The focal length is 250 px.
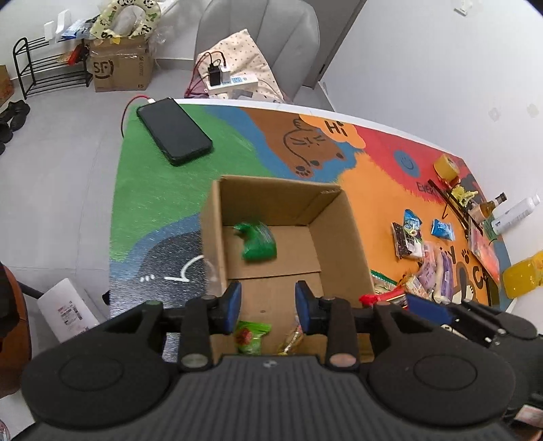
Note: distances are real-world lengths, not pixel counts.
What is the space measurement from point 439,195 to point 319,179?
41.4 cm

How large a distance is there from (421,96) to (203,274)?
4.547 ft

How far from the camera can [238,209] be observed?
0.297m

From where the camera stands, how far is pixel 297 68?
861 mm

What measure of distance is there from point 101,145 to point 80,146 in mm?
146

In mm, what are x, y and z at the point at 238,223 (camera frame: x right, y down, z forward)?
(-39, -6, 324)

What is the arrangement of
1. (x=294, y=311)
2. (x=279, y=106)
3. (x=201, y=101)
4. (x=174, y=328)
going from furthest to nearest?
(x=279, y=106), (x=201, y=101), (x=294, y=311), (x=174, y=328)

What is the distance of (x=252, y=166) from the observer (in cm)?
40.4

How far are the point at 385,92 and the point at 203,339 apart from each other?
1668mm

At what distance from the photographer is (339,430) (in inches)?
1.44

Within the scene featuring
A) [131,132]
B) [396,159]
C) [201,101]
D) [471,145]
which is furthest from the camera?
[471,145]

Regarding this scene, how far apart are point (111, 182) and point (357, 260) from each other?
1.199 m

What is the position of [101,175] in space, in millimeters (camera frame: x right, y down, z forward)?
(-840, -263, 1054)

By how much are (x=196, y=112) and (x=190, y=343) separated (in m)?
0.449

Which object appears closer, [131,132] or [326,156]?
[131,132]

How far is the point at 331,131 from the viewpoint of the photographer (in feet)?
1.724

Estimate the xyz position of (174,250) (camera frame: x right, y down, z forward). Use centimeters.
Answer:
(-11.8, 2.9, 30.1)

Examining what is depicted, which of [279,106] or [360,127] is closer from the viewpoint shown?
[279,106]

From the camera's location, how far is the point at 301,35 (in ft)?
2.548

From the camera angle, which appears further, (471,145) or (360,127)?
(471,145)

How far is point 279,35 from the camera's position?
2.624ft

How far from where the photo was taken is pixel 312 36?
2.513ft

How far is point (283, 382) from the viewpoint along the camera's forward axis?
5.3cm
